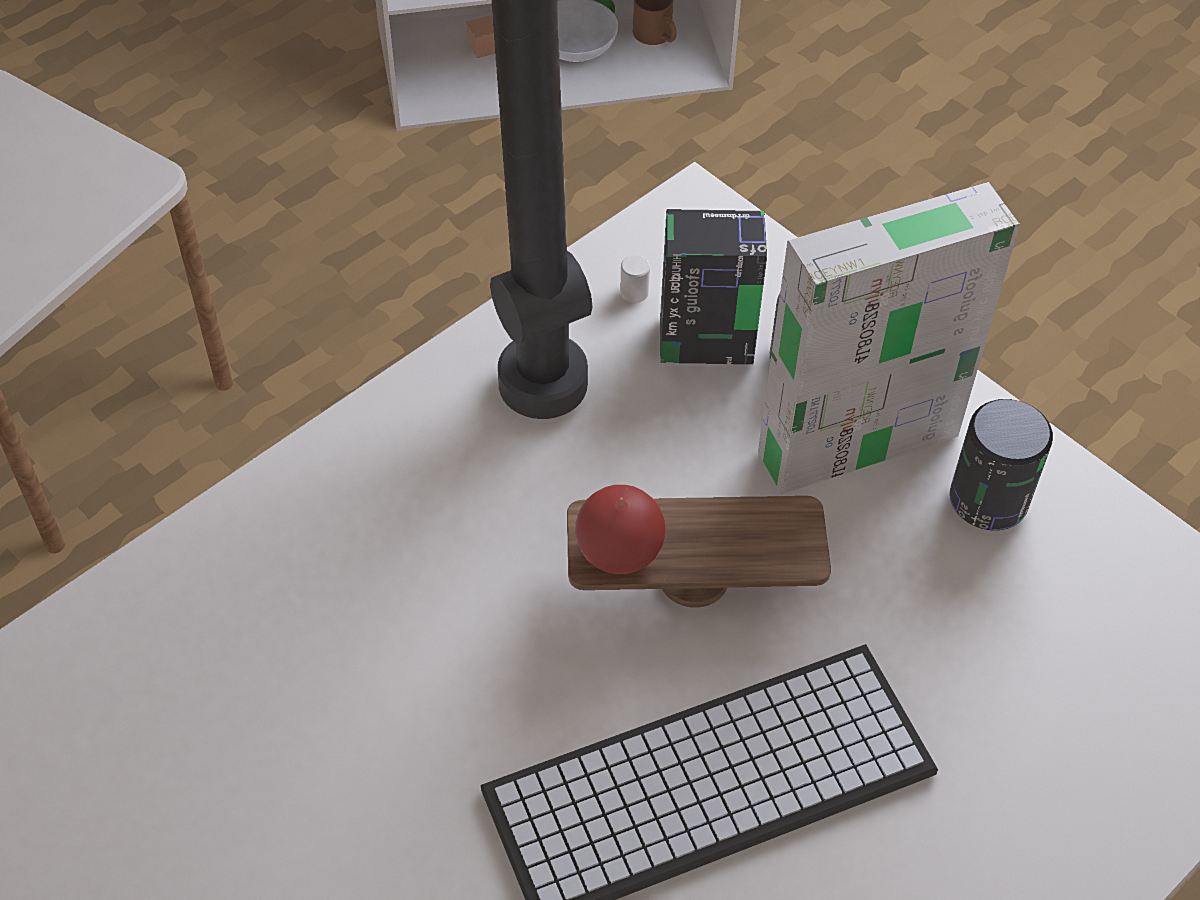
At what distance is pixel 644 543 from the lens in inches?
57.86

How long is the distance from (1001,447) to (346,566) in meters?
0.594

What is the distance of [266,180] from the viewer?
3115mm

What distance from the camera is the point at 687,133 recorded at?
3198mm

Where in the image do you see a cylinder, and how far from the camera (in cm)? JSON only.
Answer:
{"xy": [634, 279], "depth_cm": 175.5}

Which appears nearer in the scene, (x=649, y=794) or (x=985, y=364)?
(x=649, y=794)

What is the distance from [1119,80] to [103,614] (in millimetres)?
2392

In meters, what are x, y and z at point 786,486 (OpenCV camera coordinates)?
(0.174, 0.034, 1.636)

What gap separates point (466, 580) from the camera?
1.585 metres

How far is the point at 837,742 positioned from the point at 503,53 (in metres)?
0.627

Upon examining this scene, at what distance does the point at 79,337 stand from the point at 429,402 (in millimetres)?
1382

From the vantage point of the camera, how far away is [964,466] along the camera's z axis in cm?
158.4

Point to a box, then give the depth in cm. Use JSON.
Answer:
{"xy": [712, 285], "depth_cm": 164.5}

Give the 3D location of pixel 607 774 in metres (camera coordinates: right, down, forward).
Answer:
(0.006, 0.268, 1.453)

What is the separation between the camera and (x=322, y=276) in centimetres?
298.0

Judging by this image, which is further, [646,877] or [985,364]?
[985,364]

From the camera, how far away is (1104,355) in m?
2.896

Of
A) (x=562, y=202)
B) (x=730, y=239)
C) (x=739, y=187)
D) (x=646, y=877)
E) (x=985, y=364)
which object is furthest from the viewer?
(x=739, y=187)

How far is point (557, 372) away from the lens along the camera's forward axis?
1.670 meters
